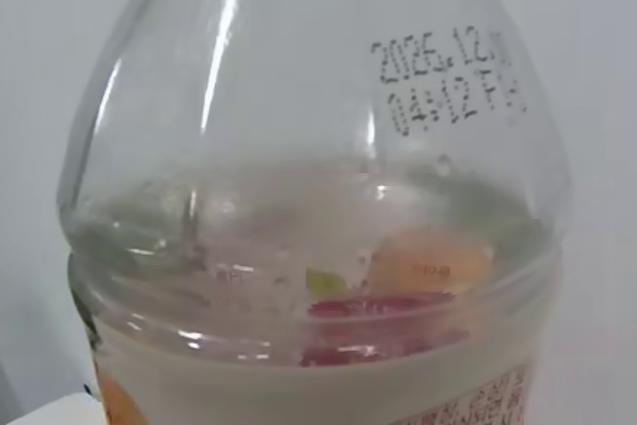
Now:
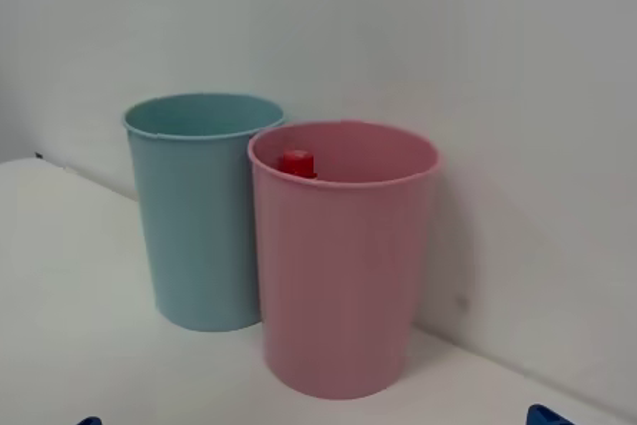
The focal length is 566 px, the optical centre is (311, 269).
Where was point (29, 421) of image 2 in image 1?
out of view
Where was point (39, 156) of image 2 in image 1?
[86, 389]
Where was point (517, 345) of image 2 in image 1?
out of view
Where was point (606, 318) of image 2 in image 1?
out of view
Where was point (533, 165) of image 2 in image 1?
out of view
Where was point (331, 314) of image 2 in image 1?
out of view
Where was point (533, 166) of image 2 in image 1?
out of view
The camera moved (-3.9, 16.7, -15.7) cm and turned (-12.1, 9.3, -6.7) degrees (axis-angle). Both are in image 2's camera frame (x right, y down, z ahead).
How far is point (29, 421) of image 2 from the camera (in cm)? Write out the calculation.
Same point in image 1: out of view, so can't triangulate
Depth by eye ≈ 50.2 cm
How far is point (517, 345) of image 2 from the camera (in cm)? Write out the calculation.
Same point in image 1: out of view, so can't triangulate
Depth by eye ≈ 56.2 cm
